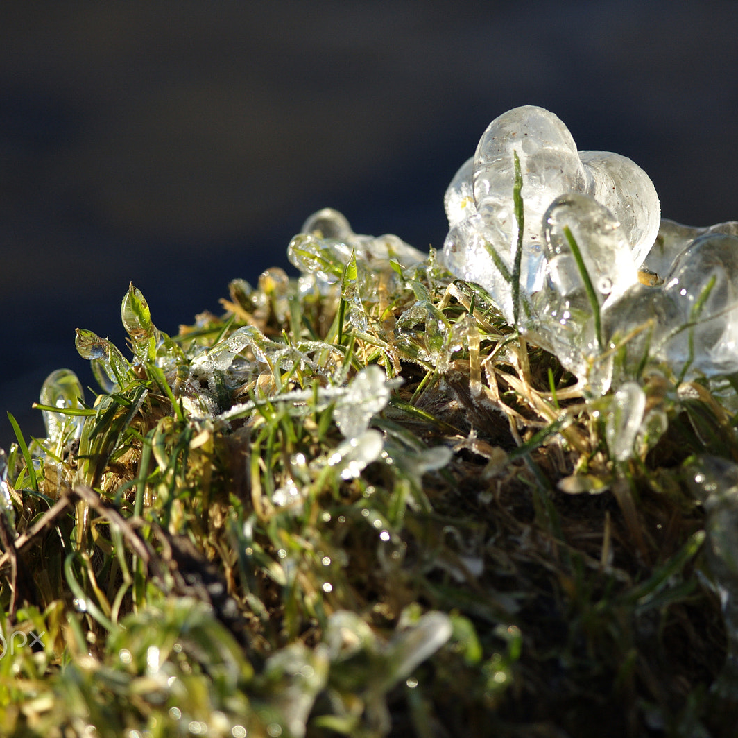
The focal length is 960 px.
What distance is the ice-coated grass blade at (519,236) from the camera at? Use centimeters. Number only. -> 20.3
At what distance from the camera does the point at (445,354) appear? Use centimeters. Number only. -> 21.7
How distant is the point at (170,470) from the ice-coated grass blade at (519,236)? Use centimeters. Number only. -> 8.6
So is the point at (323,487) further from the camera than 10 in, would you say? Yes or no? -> no
